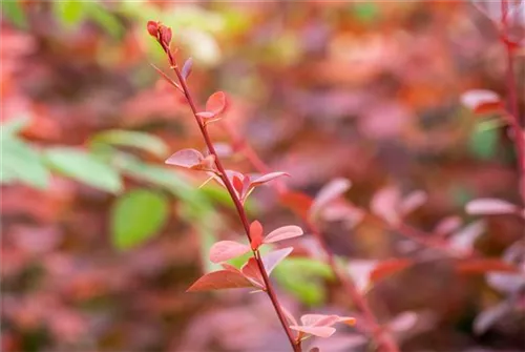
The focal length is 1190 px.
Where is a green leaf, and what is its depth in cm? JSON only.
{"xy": [84, 168], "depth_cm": 60.4}
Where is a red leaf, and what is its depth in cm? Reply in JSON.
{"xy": [219, 282], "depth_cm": 38.7}
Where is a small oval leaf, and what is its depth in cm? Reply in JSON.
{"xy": [227, 250], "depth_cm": 38.4}
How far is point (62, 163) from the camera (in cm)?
60.5
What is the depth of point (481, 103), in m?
0.502
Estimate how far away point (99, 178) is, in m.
0.598
